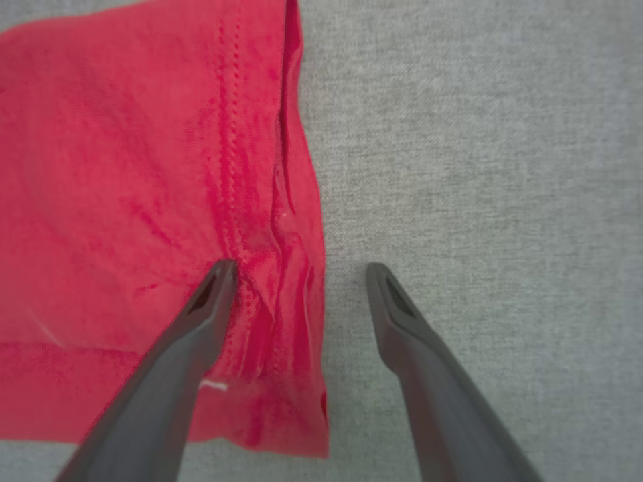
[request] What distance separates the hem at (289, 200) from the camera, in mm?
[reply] 97 mm
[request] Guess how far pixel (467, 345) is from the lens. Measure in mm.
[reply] 108 mm
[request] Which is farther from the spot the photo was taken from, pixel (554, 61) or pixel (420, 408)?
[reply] pixel (554, 61)
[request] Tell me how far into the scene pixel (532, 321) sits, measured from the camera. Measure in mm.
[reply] 108 mm
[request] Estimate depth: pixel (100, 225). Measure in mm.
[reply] 96 mm
